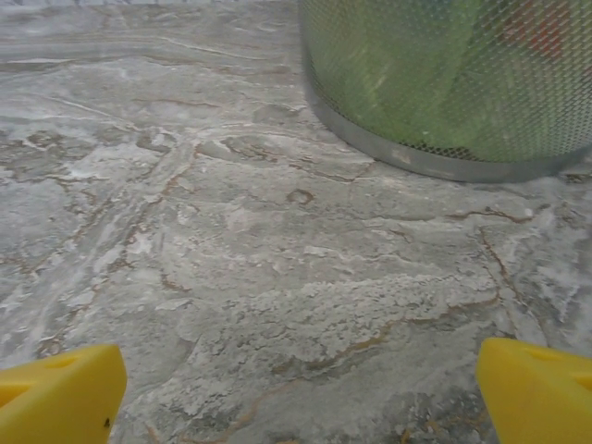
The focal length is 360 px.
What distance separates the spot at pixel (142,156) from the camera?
22.3 centimetres.
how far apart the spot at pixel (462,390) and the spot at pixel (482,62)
13.5 centimetres.
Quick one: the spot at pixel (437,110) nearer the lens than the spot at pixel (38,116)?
Yes.
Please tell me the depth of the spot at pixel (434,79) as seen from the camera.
16.5 centimetres.
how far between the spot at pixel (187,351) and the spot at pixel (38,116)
21.2 centimetres.
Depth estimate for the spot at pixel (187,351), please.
15.0 centimetres.
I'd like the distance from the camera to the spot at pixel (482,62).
15.1 centimetres.
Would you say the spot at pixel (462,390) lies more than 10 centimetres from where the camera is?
Yes.
